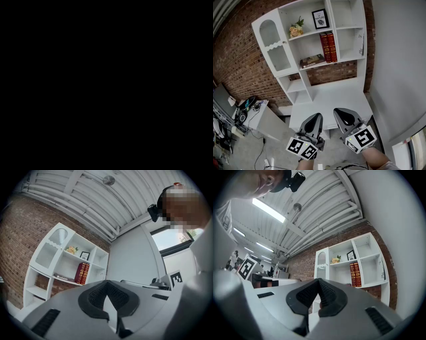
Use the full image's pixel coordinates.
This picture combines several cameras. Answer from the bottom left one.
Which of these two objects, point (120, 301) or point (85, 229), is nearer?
point (120, 301)

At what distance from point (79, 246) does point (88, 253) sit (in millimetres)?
235

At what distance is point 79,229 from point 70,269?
91.0 centimetres

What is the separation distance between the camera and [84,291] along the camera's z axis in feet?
0.20

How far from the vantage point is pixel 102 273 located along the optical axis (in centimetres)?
81.6

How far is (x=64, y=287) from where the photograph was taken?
0.57 meters

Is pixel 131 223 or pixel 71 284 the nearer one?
pixel 71 284

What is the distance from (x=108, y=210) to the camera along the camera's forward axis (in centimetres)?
106.4

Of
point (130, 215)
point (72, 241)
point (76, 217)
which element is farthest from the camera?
point (130, 215)

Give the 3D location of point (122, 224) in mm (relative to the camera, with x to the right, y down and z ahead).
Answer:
(481, -947, 1354)

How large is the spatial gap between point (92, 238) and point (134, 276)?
125.8 cm

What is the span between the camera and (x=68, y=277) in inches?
20.33

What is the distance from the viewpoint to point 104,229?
1.17m

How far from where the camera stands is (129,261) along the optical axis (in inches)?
38.38

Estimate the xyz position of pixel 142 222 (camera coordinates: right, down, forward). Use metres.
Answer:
(0.927, -0.859, 0.987)

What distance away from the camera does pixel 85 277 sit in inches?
22.88

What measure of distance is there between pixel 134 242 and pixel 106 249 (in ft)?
2.53

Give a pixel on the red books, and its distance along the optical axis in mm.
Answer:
(82, 273), 571 mm
